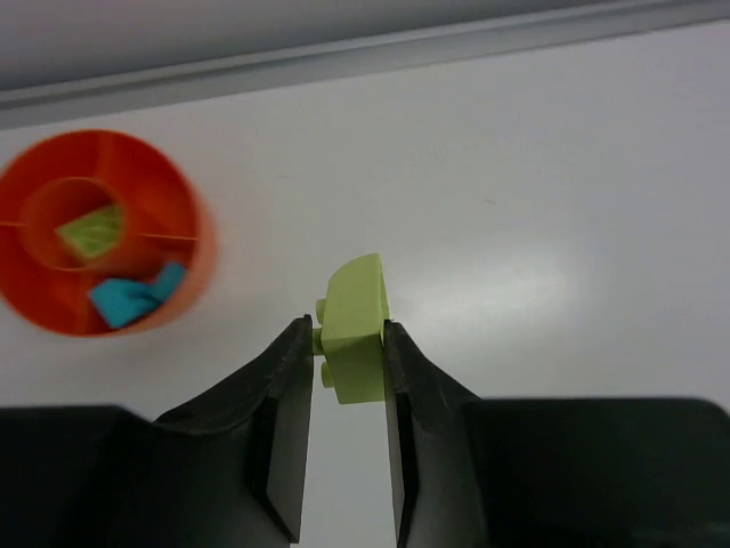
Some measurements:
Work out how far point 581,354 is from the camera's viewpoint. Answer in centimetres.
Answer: 44.2 cm.
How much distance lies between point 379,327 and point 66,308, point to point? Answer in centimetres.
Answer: 30.1 cm.
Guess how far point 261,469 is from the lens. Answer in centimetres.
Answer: 7.3 cm.
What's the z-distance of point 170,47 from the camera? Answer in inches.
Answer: 16.7 in.
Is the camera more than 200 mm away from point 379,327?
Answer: No.
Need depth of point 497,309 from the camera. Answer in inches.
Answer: 17.2 in.
